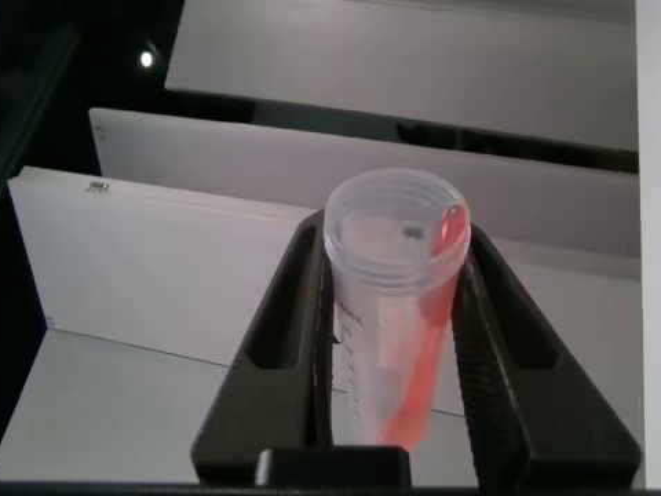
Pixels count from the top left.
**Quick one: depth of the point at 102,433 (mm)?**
Its depth is about 1087 mm.

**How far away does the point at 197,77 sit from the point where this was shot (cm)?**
Somewhere near 155 cm.

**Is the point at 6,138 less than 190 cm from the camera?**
no

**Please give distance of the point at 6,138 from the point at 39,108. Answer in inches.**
~11 in

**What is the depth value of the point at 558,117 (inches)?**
I'd say 54 in.

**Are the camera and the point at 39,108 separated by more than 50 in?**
yes

